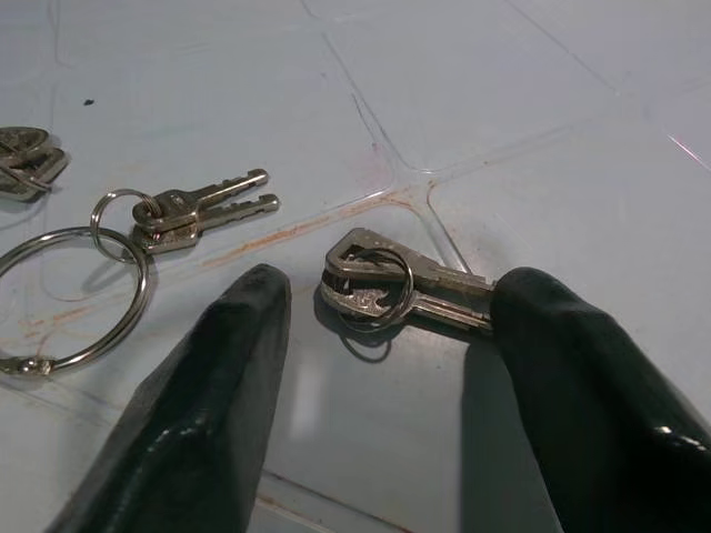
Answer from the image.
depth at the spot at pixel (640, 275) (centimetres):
12.3
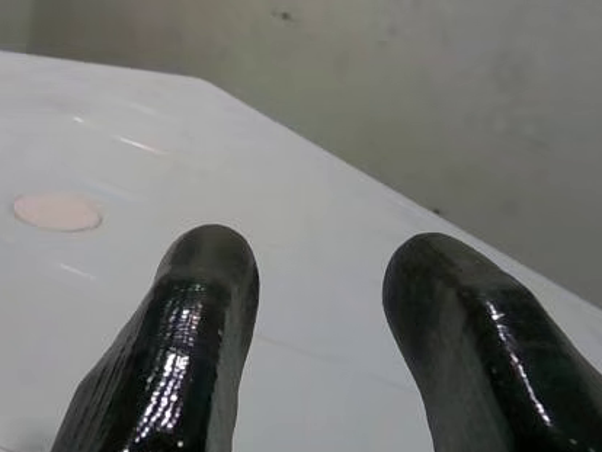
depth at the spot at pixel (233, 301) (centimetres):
7.5
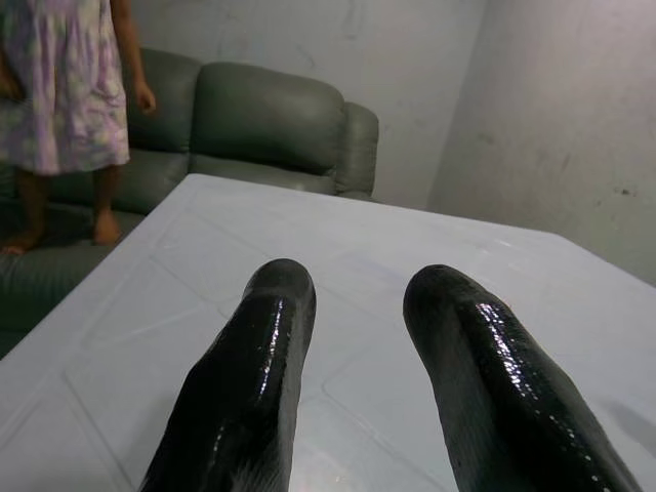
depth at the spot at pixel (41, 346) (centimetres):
24.6
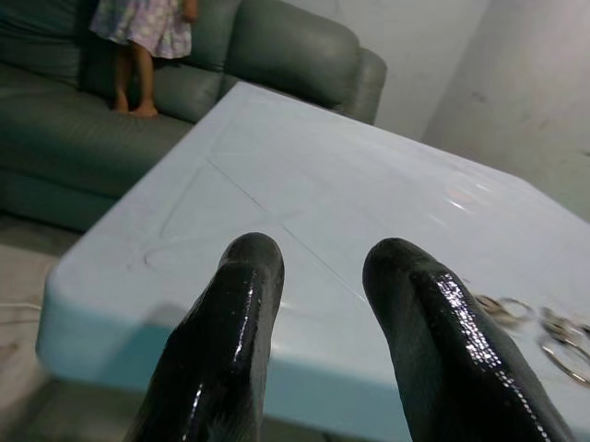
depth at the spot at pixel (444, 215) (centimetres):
46.6
